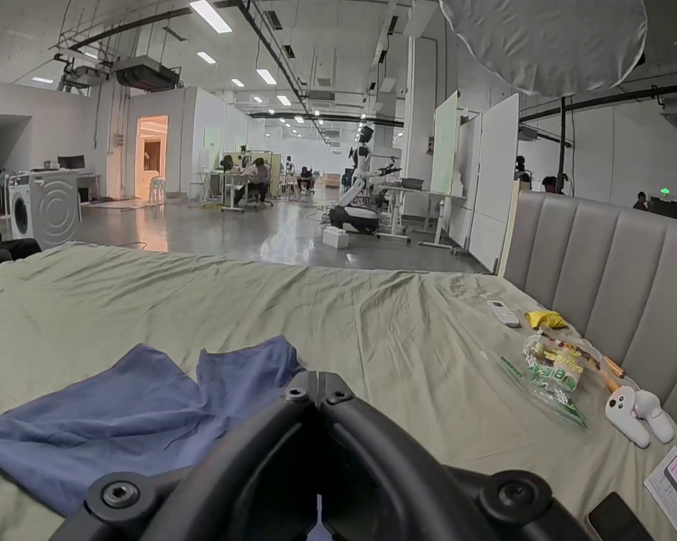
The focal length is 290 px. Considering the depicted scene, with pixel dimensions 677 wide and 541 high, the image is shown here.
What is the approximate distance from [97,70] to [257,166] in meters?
4.905

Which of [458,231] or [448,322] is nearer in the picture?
[448,322]

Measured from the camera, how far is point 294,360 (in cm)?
46.4

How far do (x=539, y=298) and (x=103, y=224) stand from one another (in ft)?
16.958

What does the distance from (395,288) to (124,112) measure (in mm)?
7994

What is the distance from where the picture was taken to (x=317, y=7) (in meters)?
4.275

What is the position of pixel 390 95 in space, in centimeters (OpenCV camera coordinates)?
(130.6, -418.3, 603.3)

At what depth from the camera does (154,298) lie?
620mm

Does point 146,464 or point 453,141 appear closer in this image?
point 146,464

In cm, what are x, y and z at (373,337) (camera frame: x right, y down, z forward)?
(7.3, 14.1, 58.8)

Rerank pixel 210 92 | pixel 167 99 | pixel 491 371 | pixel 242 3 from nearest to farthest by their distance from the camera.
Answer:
pixel 491 371 → pixel 242 3 → pixel 167 99 → pixel 210 92

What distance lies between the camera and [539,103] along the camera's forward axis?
5845 millimetres

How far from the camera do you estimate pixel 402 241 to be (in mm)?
3918

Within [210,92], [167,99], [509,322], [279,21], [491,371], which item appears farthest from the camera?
[210,92]

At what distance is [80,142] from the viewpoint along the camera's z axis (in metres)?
4.550

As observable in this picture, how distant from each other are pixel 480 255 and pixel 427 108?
3565mm

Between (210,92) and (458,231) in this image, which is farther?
(210,92)

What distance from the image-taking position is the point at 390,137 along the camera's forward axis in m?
6.250

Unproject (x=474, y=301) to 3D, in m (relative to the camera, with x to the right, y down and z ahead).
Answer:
(0.403, 0.096, 0.793)

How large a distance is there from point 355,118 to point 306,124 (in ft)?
3.942

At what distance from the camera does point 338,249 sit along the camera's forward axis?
3.224m

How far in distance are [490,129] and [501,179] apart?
2.221 feet

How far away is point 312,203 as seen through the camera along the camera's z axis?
6.166m
